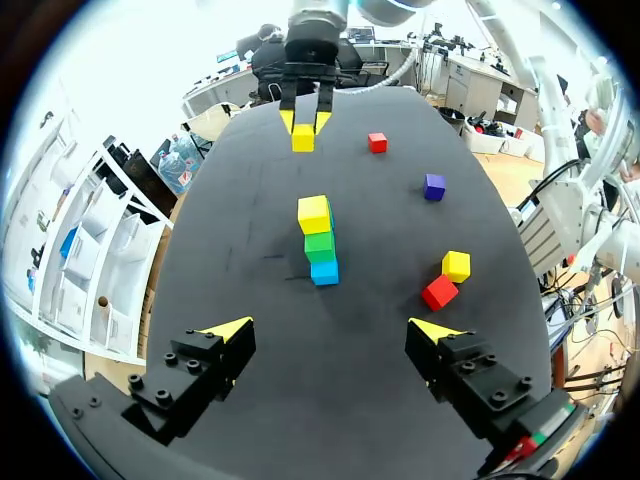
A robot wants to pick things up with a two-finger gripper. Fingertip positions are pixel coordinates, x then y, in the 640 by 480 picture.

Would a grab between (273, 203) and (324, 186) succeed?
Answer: No

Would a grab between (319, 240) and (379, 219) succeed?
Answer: No

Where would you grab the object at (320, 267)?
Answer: [[296, 241], [342, 235]]

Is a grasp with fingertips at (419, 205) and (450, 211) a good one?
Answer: No

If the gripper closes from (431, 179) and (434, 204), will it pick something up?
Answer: Yes

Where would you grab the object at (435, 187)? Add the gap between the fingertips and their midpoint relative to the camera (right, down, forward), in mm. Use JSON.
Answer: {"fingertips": [[417, 189], [447, 193]], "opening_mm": 54, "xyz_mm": [172, -89, 314]}

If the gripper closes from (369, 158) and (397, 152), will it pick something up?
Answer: No

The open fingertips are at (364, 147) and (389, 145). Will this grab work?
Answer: Yes

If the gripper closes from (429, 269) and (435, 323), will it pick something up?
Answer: Yes

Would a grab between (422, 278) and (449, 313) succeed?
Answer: Yes

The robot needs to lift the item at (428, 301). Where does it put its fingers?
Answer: [[424, 280], [448, 310]]

